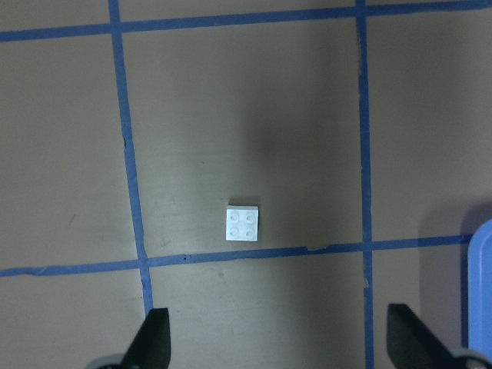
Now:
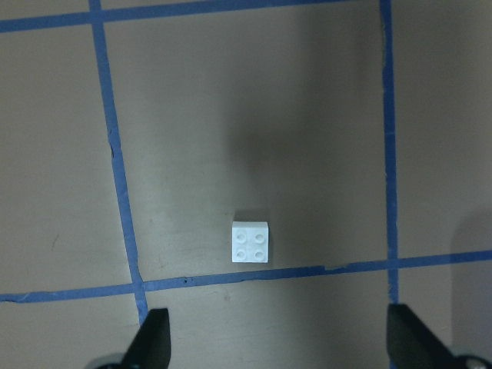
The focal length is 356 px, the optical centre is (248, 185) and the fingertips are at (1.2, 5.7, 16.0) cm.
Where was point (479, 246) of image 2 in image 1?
[442, 232]
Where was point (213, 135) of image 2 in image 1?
[213, 130]
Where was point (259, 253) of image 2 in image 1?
[250, 233]
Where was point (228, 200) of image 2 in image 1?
[225, 186]
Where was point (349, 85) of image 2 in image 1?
[330, 90]
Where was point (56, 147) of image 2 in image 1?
[75, 138]
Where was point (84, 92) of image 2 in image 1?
[102, 92]
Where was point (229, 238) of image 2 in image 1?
[224, 220]
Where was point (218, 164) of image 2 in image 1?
[217, 155]
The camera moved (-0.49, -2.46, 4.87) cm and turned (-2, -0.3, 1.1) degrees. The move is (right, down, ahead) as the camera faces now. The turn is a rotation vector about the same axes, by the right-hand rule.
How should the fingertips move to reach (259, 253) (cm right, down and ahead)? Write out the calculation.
In image 1: (250, 233)
Lens distortion: small
Corrected for the turn = (250, 233) rotated by (2, 0.3, -1.1) degrees = (253, 220)
Disparity in y = 220 − 253 = -33 px
Pixels from centre = 220 − 185 = 35 px
Depth = (focal length × move down − pixels from centre × move ahead) / disparity = (356 × (-2.46) − 35 × 4.87) / (-33) = (-875.76 − 170.45) / (-33) = -1046.21 / (-33) = 31.7 cm
Right of the camera = (x − centre x) × depth / focal length = (259 − 248) × 31.7 / 356 = 1.0 cm
Down from the camera = (y − centre y) × depth / focal length = (253 − 185) × 31.7 / 356 = 6.1 cm
Offset = (right, down, depth) − fingertips = (1.0, 6.1, 31.7) − (1.2, 5.7, 16.0) = (-0.2, 0.4, 15.7) cm
Between the fingers? no
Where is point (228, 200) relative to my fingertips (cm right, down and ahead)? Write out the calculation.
In image 1: (225, 186)
Lens distortion: small
Corrected for the turn = (225, 186) rotated by (2, 0.3, -1.1) degrees = (227, 174)
Disparity in y = 174 − 200 = -26 px
Pixels from centre = 174 − 185 = -11 px
Depth = (focal length × move down − pixels from centre × move ahead) / disparity = (356 × (-2.46) − (-11) × 4.87) / (-26) = (-875.76 − (-53.57)) / (-26) = -822.19 / (-26) = 31.6 cm
Right of the camera = (x − centre x) × depth / focal length = (228 − 248) × 31.6 / 356 = -1.8 cm
Down from the camera = (y − centre y) × depth / focal length = (200 − 185) × 31.6 / 356 = 1.3 cm
Offset = (right, down, depth) − fingertips = (-1.8, 1.3, 31.6) − (1.2, 5.7, 16.0) = (-3.0, -4.4, 15.6) cm
Between the fingers? no
